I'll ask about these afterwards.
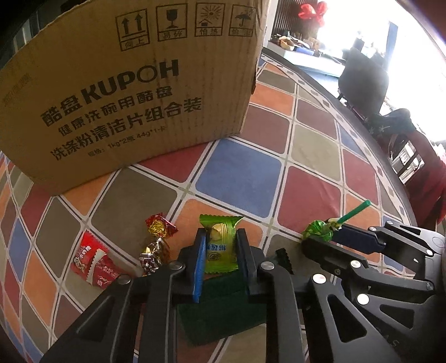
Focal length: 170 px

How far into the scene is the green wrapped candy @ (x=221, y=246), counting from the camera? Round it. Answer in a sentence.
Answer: The green wrapped candy @ (x=221, y=246) sits 11 centimetres from the camera.
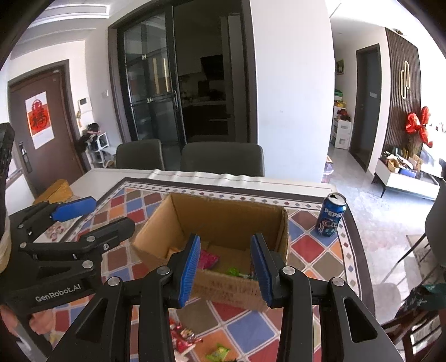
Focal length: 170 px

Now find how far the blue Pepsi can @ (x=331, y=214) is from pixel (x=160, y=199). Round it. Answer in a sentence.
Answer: The distance separating pixel (x=160, y=199) and the blue Pepsi can @ (x=331, y=214) is roughly 54 centimetres.
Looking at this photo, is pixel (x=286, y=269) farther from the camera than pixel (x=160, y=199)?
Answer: no
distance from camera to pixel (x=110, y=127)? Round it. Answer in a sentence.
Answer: Pixel (x=110, y=127) has a depth from the camera of 165 centimetres.
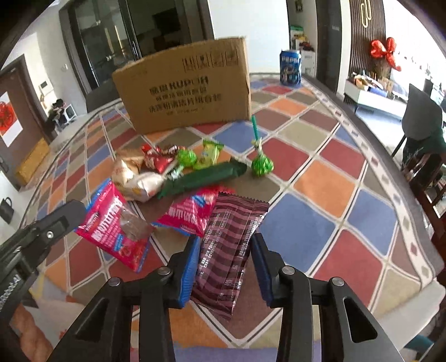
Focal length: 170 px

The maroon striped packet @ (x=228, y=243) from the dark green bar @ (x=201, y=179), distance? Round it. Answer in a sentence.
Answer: A string stretched from the maroon striped packet @ (x=228, y=243) to the dark green bar @ (x=201, y=179) would measure 8 centimetres.
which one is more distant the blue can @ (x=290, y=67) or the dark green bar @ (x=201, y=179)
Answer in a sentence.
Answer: Between the blue can @ (x=290, y=67) and the dark green bar @ (x=201, y=179), the greater distance from the camera belongs to the blue can.
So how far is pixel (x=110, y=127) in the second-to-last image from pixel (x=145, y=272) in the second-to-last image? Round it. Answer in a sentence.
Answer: The vector from pixel (x=110, y=127) in the second-to-last image to pixel (x=145, y=272) in the second-to-last image has a length of 203 centimetres.
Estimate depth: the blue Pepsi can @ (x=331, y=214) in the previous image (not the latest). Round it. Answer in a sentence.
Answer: By my estimate, the blue Pepsi can @ (x=331, y=214) in the previous image (not the latest) is 35 centimetres from the camera.
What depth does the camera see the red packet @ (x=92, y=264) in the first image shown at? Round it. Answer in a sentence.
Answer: From the lens, the red packet @ (x=92, y=264) in the first image shown is about 9 centimetres away.
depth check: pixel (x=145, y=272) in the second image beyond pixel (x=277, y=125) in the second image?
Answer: no
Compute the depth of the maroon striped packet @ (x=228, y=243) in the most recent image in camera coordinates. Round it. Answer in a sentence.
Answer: The camera sees the maroon striped packet @ (x=228, y=243) in the most recent image at a depth of 11 centimetres.
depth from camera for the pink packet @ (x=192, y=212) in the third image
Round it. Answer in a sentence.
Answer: The distance between the lens and the pink packet @ (x=192, y=212) in the third image is 15 centimetres.
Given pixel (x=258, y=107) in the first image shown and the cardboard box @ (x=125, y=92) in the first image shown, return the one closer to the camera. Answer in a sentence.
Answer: Of pixel (x=258, y=107) in the first image shown and the cardboard box @ (x=125, y=92) in the first image shown, the camera is closer to the cardboard box @ (x=125, y=92) in the first image shown.
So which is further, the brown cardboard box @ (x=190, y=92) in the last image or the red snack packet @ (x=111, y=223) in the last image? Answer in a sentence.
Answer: Of the brown cardboard box @ (x=190, y=92) in the last image and the red snack packet @ (x=111, y=223) in the last image, the camera is farther from the brown cardboard box.
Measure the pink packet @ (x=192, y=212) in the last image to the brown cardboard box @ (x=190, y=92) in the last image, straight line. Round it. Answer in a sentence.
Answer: The estimated distance from the brown cardboard box @ (x=190, y=92) in the last image to the pink packet @ (x=192, y=212) in the last image is 20 centimetres.
